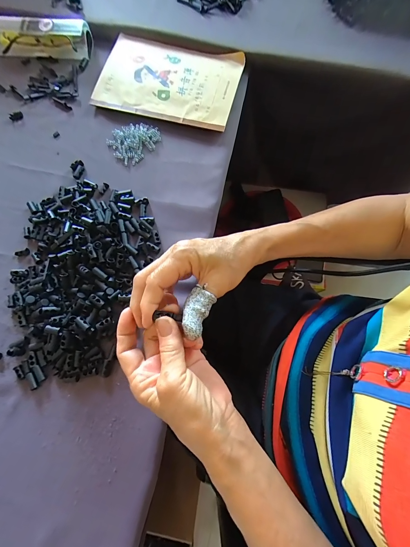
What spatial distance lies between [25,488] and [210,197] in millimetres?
387

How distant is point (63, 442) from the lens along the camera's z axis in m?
0.269

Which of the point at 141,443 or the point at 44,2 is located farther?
the point at 44,2

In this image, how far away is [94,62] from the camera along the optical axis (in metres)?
0.409

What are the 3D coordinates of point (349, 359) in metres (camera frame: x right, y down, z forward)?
(0.147, 0.087, 0.253)

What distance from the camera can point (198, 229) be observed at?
32.9 cm

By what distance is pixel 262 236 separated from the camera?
0.821ft

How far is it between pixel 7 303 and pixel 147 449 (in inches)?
9.43

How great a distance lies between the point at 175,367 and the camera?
19.9 centimetres

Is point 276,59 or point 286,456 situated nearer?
point 286,456

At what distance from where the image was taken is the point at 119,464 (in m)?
0.262

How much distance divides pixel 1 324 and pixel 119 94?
361mm

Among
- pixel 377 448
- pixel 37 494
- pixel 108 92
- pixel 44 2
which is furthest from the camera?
pixel 44 2

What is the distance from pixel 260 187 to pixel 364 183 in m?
0.284

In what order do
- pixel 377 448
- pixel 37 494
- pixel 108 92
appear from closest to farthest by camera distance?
1. pixel 377 448
2. pixel 37 494
3. pixel 108 92

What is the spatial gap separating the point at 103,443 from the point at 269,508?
0.176m

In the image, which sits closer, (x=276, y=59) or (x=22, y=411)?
(x=22, y=411)

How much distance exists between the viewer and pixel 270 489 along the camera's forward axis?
7.83 inches

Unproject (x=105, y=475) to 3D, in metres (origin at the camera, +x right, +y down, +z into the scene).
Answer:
(-0.104, 0.210, 0.261)

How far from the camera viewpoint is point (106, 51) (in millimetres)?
412

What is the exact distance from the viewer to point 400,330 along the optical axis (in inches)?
8.70

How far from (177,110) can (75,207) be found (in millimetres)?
206

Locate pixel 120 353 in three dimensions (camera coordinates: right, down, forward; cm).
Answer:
(-7.7, 7.3, 22.8)
